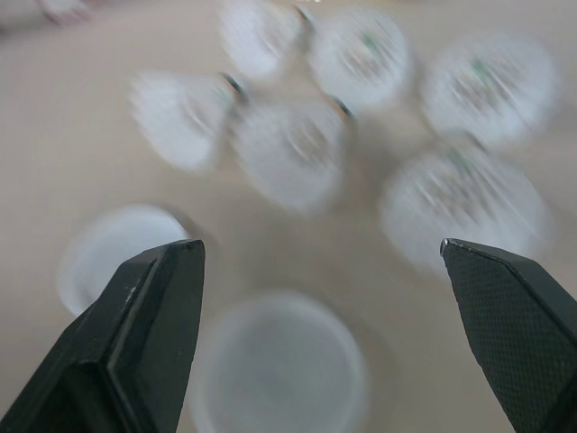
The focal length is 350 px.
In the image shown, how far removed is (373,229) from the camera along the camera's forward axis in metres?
0.180

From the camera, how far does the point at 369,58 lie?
0.260 meters

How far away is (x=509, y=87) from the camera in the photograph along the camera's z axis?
8.23 inches

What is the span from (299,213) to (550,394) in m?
0.142

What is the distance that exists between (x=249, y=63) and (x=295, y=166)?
0.121 meters

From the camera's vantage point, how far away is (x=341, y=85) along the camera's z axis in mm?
251

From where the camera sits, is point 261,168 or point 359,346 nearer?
point 359,346

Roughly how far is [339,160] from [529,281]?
0.500ft

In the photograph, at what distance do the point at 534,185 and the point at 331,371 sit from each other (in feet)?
0.444

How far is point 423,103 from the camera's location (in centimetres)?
22.5

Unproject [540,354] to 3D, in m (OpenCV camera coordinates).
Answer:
(0.045, 0.025, 0.063)

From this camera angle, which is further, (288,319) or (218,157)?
(218,157)

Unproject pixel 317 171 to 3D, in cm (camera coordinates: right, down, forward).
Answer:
(1.6, -2.6, 20.9)

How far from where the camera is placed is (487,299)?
0.262 ft

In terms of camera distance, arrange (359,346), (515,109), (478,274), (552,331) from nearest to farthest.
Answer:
(552,331)
(478,274)
(359,346)
(515,109)

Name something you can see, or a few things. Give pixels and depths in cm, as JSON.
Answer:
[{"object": "lids", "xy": [279, 363], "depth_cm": 14.4}]

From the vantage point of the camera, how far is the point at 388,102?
230mm

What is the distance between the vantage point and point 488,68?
0.772 feet
